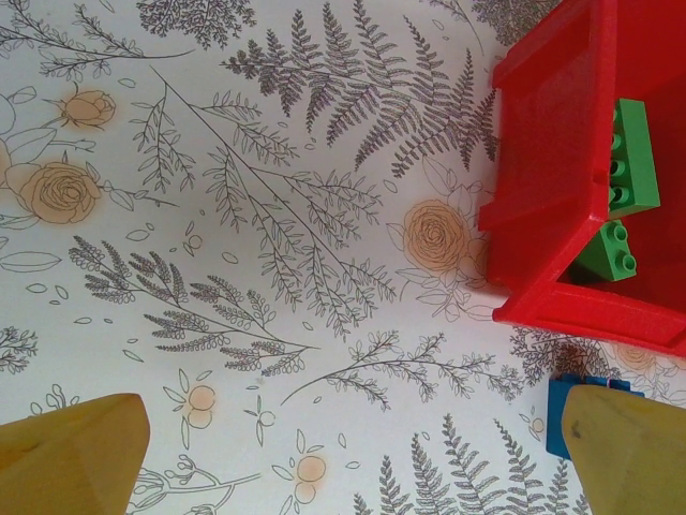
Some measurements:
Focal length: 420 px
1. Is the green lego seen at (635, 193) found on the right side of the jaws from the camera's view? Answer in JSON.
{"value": true}
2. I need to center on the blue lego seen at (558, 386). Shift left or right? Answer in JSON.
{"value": "right"}
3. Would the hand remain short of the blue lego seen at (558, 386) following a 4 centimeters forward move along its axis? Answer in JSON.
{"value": true}
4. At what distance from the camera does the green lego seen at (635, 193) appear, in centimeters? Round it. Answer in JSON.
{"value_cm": 23}
